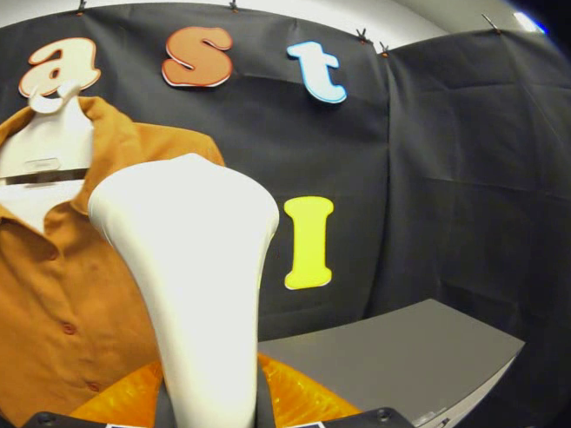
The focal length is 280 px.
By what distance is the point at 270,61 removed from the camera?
0.783 m

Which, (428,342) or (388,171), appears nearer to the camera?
(428,342)

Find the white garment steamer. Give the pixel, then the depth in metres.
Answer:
[193,277], 0.091 metres

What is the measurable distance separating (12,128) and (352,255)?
102.6 cm

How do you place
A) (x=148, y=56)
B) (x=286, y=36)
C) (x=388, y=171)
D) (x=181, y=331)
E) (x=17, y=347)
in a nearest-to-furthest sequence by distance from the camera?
(x=181, y=331) → (x=17, y=347) → (x=148, y=56) → (x=286, y=36) → (x=388, y=171)

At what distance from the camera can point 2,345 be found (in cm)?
15.9

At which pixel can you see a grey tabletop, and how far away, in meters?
[401,355], 0.392 meters

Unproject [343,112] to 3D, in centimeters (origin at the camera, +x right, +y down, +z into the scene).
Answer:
(22.1, -40.7, 93.7)

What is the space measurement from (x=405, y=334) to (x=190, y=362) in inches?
19.59

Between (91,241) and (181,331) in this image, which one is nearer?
(181,331)

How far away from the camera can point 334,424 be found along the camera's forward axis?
0.064 metres

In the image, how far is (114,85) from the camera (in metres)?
0.570

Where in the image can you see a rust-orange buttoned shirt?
[28, 294]

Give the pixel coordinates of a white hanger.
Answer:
[45, 142]

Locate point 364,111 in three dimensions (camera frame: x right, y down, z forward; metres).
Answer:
(0.316, -0.438, 0.986)

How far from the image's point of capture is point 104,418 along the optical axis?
0.056m

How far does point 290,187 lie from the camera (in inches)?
33.87

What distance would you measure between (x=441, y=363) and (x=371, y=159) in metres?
0.834

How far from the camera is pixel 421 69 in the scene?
948 millimetres

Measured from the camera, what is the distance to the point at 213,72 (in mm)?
702

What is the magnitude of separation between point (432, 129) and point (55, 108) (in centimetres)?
113.0
